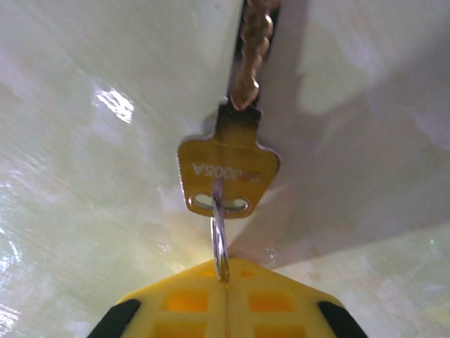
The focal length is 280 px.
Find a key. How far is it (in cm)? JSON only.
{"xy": [230, 156], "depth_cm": 6.6}
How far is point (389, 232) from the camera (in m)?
0.083
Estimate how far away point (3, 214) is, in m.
0.079
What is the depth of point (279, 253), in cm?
8.9
